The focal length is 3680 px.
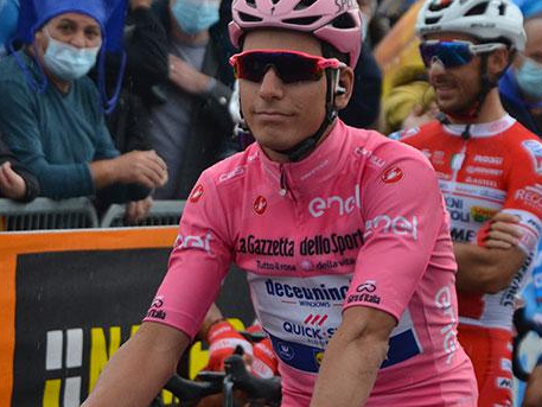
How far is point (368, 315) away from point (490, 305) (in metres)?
4.79

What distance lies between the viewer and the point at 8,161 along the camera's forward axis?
15.5 meters

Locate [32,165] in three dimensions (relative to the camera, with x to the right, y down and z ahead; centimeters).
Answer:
(-101, -16, 1554)

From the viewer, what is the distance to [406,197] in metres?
9.11

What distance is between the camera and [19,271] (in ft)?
48.3

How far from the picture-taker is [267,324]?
9801 millimetres

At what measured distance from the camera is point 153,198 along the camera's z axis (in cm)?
1715

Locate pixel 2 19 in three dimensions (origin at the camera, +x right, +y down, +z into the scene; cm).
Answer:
(-130, -89, 1785)

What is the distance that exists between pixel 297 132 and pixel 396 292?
2.00 feet

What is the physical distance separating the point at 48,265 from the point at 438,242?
18.3ft

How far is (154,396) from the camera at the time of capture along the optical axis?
9.42 m

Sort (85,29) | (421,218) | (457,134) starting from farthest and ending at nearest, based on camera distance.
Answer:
(85,29)
(457,134)
(421,218)

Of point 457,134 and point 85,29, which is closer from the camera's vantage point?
point 457,134

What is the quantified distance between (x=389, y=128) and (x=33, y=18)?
7.62ft

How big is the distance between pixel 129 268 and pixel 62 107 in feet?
3.04

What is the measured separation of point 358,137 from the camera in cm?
952

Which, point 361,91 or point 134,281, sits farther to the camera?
point 361,91

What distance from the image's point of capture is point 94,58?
1636 cm

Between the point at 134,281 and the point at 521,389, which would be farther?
the point at 521,389

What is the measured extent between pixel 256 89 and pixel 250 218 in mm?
480

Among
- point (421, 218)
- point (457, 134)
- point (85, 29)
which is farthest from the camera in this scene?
point (85, 29)

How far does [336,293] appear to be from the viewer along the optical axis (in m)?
9.45

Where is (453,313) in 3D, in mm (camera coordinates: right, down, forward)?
(483, 292, 9749)
